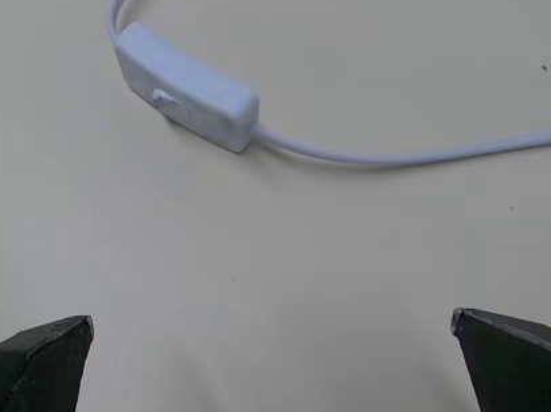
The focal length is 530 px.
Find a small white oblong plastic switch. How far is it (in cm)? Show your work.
Position in the image: (182, 87)
Edges: (116, 47), (253, 129)
Size in pixels = √((253 − 116)² + (129 − 47)²) = 160 px
True size ≈ 5.7 cm
Distance from the camera = focal length × true size ÷ size in pixels = 530 × 5.7 ÷ 160 = 18.9 cm
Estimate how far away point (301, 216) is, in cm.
18.7
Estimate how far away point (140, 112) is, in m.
0.203
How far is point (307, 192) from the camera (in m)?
0.190
